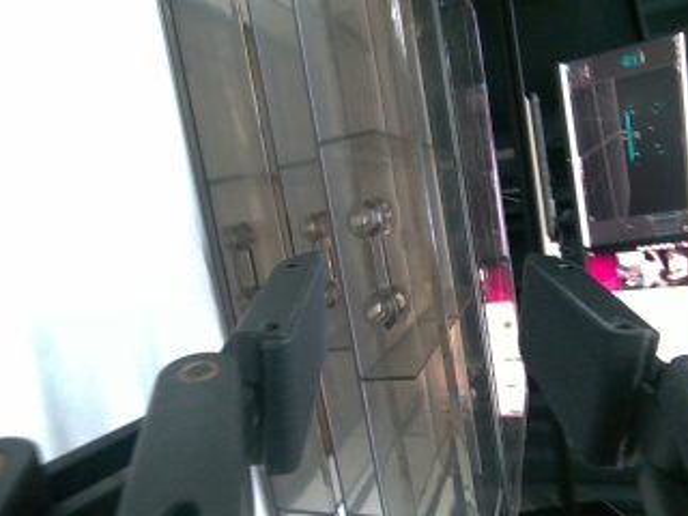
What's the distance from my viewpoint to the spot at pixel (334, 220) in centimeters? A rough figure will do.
17 cm.
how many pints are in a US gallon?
8 pints
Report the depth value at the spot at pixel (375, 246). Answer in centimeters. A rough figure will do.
16 cm.
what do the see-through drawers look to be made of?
clear plastic or acrylic
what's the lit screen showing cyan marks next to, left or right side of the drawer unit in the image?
right of the drawer unit
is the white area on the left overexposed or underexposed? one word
overexposed
